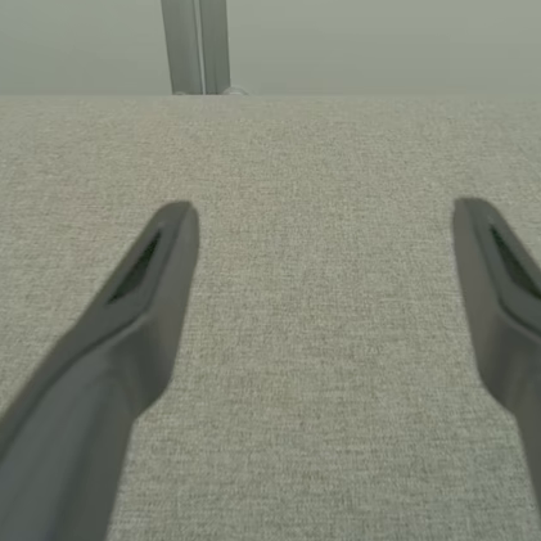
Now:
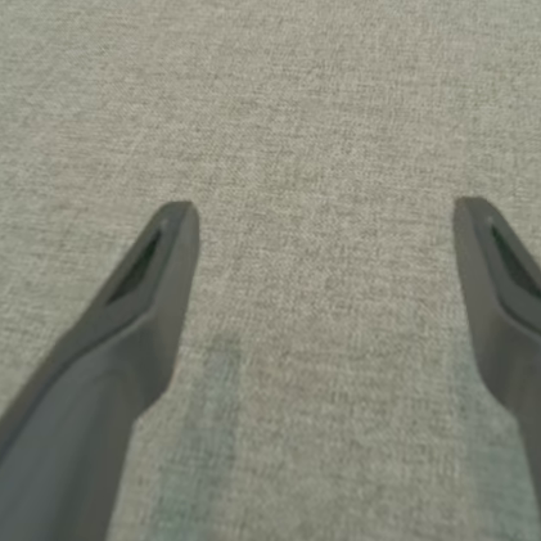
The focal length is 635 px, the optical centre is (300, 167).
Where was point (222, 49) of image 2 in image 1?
[50, 198]
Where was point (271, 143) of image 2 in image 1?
[79, 246]
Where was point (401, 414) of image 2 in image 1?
hidden
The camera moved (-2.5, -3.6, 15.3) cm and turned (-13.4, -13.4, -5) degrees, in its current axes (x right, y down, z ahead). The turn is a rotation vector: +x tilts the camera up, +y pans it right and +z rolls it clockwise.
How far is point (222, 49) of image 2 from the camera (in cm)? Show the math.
Same point in image 1: (50, 198)
Lens distortion: small
Corrected for the turn = (50, 198) rotated by (13.4, 13.4, 5) degrees = (212, 35)
Parallax in y = 35 − 49 = -14 px
Pixels from centre = 35 − 167 = -132 px
Depth = (focal length × move down − pixels from centre × move ahead) ÷ parallax = (635 × (-3.6) − (-132) × 15.3) ÷ (-14) = (-2286 − (-2019.6)) ÷ (-14) = -266.4 ÷ (-14) = 19.0 cm
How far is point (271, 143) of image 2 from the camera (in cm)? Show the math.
Same point in image 1: (79, 246)
Lens distortion: small
Corrected for the turn = (79, 246) rotated by (13.4, 13.4, 5) degrees = (237, 84)
Parallax in y = 84 − 143 = -59 px
Pixels from centre = 84 − 167 = -83 px
Depth = (focal length × move down − pixels from centre × move ahead) ÷ parallax = (635 × (-3.6) − (-83) × 15.3) ÷ (-59) = (-2286 − (-1269.9)) ÷ (-59) = -1016.1 ÷ (-59) = 17.2 cm
